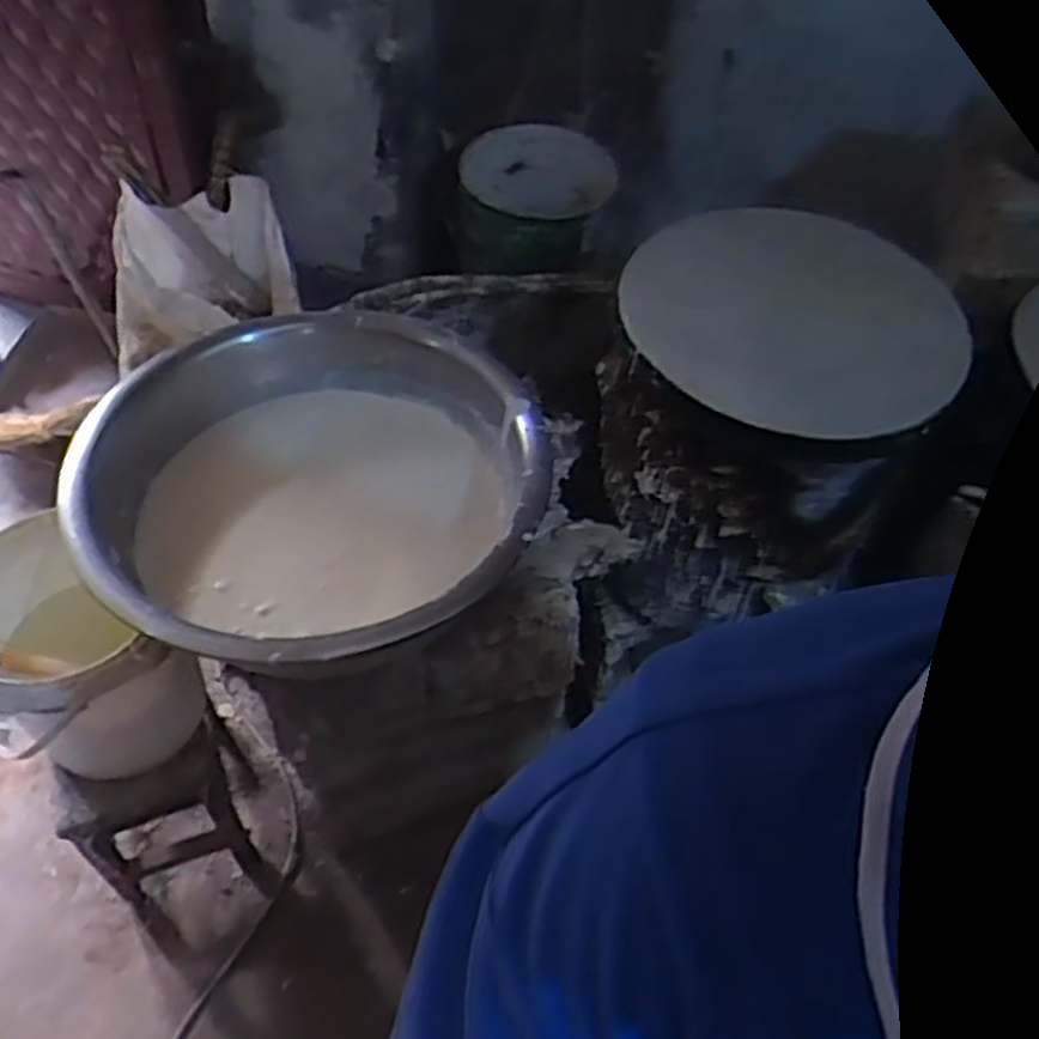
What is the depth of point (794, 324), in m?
1.058
